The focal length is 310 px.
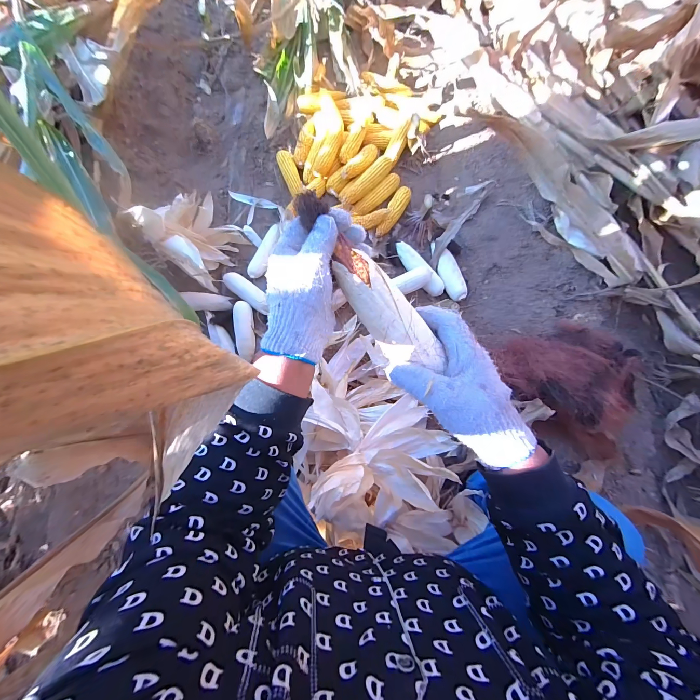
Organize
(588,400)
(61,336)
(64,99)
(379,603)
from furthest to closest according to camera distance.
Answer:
(64,99)
(588,400)
(379,603)
(61,336)

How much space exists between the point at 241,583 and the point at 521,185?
1.161 m

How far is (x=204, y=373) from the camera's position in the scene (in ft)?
0.486

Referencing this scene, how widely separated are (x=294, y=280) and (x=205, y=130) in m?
1.070

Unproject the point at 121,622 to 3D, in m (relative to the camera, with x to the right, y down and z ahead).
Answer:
(-0.138, 0.165, 0.184)

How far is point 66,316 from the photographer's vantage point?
0.287ft

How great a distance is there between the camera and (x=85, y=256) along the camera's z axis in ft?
0.345

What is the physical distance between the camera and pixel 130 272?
0.427 ft

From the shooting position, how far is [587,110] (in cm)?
87.8

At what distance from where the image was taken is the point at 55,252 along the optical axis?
93 millimetres

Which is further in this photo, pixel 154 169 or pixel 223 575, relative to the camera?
pixel 154 169

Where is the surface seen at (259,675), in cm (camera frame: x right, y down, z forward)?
(-5.4, 19.4, 18.1)

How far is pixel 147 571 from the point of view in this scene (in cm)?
22.5

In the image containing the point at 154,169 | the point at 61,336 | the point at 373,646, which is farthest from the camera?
the point at 154,169

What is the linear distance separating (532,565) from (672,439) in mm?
755

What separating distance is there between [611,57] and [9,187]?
1460 millimetres

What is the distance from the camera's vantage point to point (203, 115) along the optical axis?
1113 millimetres

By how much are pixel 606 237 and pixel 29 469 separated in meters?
1.196

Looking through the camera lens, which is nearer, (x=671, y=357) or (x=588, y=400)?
(x=588, y=400)

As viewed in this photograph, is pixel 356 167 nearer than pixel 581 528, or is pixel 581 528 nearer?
pixel 581 528

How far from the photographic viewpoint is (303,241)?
30.7 centimetres

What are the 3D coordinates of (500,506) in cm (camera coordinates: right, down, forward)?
(15.2, 15.7, 30.7)

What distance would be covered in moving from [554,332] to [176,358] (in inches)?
36.51
